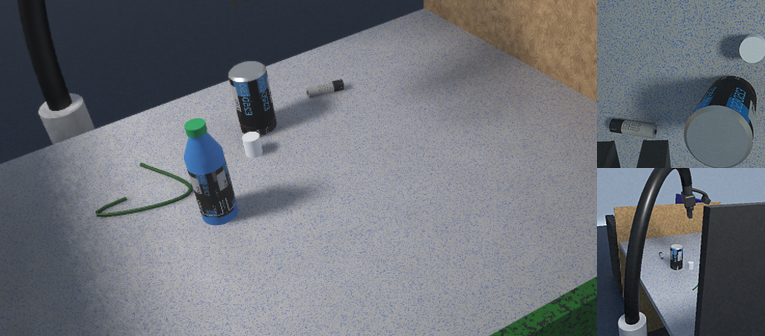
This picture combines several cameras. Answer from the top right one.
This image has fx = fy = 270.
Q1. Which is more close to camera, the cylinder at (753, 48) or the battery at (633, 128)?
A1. cylinder

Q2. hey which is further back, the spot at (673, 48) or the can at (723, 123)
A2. spot at (673, 48)

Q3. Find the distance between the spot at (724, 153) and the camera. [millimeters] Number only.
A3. 245

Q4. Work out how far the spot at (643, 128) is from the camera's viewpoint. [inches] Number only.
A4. 15.3

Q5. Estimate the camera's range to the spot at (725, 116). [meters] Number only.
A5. 0.235

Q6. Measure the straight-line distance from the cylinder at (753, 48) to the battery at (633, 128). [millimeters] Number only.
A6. 207

